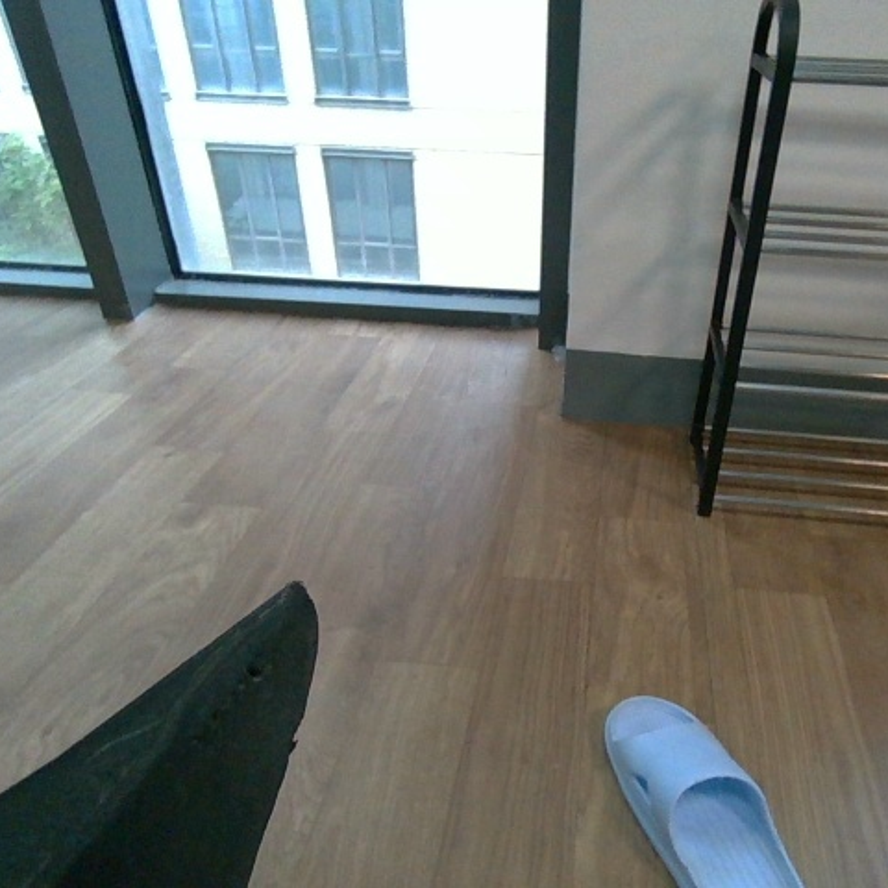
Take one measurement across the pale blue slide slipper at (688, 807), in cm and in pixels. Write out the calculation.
Actual size ~ 8.5 cm
Endpoints: (646, 833), (746, 773)
Size in the image = sqrt((746 - 646)**2 + (833 - 773)**2) = 117 px
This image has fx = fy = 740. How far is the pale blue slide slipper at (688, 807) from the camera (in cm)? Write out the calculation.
Depth = focal length * actual size / size in the image = 740 * 8.5 / 117 = 53.8 cm
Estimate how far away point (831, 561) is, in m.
0.84
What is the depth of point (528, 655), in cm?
72.9
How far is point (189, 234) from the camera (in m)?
1.60
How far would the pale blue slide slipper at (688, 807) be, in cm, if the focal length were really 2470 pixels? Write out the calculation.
Depth = focal length * actual size / size in the image = 2470 * 8.5 / 117 = 179.4 cm
